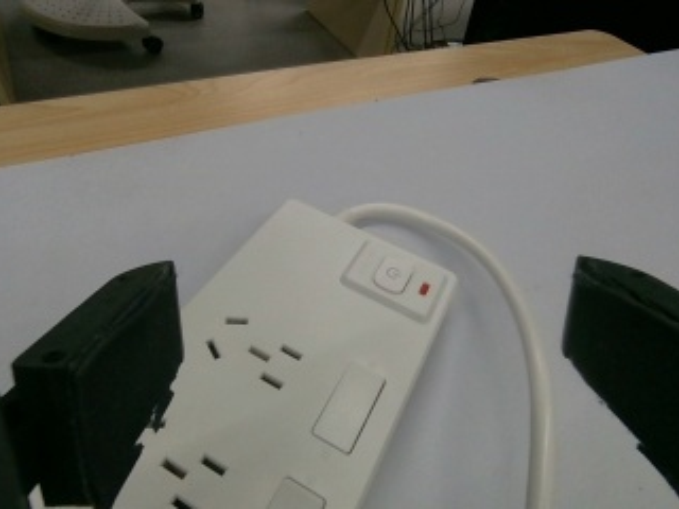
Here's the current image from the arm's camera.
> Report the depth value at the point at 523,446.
17.7 centimeters
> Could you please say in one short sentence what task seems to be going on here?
The gripper seems to be reaching towards a white power strip, perhaps to press a switch or pick it up.
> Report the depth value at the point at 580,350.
9.1 centimeters
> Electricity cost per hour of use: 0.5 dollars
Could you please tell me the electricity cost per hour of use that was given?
0.5 dollars per hour
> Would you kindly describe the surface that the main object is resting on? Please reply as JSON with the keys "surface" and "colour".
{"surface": "flat tabletop", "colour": "pale grey or white"}
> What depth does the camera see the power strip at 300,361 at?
15.9 centimeters
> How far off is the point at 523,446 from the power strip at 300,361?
9.3 centimeters
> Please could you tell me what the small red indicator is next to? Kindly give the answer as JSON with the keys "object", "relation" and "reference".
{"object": "small red indicator", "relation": "next to", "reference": "square button with a power symbol"}
